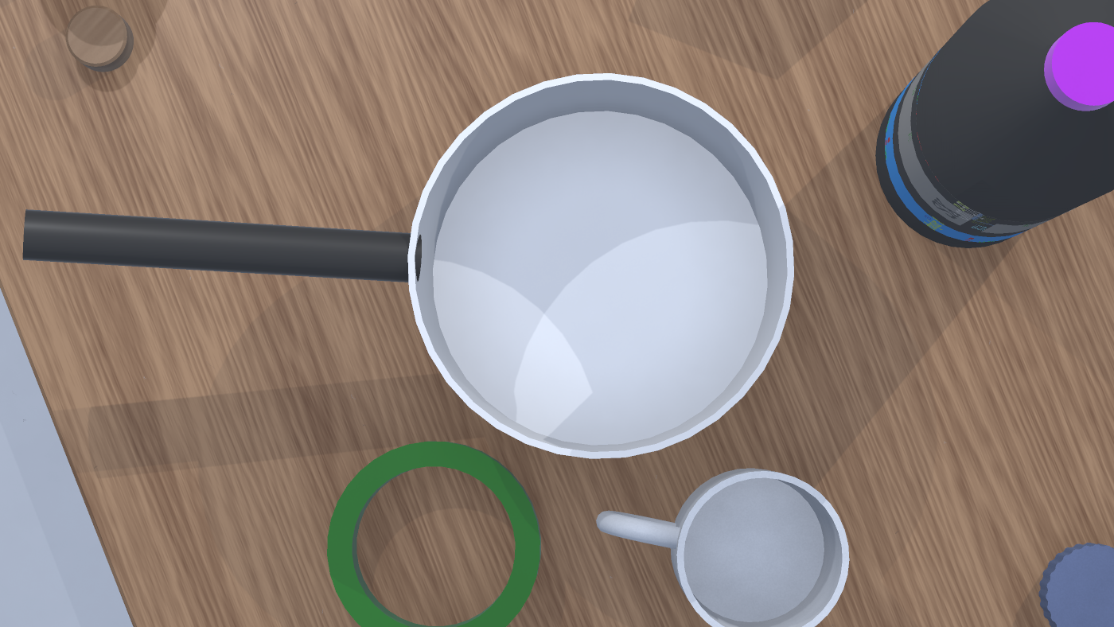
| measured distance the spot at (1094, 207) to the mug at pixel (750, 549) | 0.23 m |
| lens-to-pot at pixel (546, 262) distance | 1.24 m |
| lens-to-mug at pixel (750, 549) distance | 1.23 m |
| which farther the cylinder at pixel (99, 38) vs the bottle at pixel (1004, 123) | The cylinder |
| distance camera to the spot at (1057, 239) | 1.24 m |
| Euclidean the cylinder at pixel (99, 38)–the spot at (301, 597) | 0.28 m |
